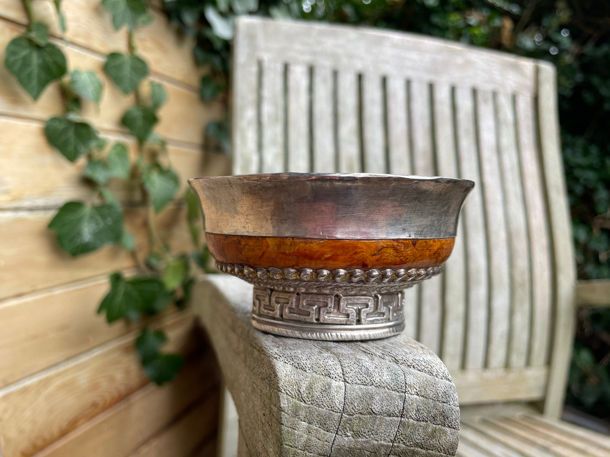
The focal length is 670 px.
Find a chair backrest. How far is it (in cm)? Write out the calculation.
Pixel: (434, 136)
Edge pixels: (250, 17), (571, 343)
Size in pixels = √((571 − 250)² + (343 − 17)²) = 458 px
True size ≈ 63.9 cm
Depth = focal length × true size / size in pixels = 670 × 63.9 / 458 = 93.5 cm
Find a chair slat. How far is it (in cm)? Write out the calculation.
Pixel: (457, 257)
Edge pixels: (442, 84), (454, 369)
Size in pixels = √((454 − 442)² + (369 − 84)²) = 285 px
True size ≈ 39.4 cm
Depth = focal length × true size / size in pixels = 670 × 39.4 / 285 = 92.6 cm
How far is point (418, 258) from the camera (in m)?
0.53
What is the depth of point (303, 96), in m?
0.92
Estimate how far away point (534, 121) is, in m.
0.99
